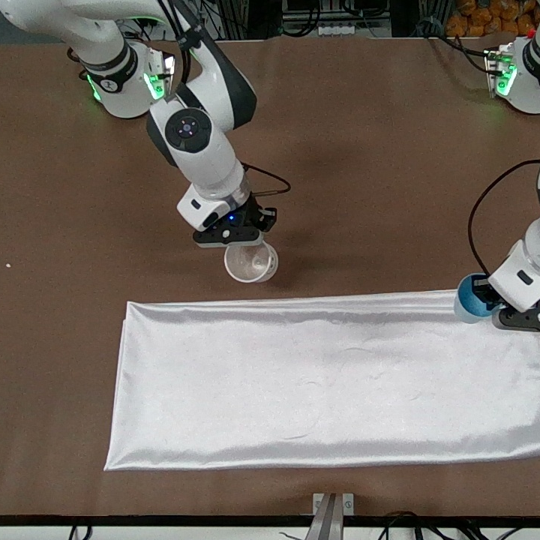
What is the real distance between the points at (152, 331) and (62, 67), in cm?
80.5
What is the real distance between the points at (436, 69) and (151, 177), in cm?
78.6
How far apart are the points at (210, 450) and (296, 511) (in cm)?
20.8
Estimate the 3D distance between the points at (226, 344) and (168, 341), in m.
0.128
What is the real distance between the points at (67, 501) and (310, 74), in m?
1.124
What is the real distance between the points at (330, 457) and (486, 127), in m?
0.875
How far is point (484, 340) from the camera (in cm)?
105.4
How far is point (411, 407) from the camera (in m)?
1.008
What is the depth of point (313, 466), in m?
0.967
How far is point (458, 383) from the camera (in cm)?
102.1
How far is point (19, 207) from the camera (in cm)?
119.6
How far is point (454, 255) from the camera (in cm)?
112.3
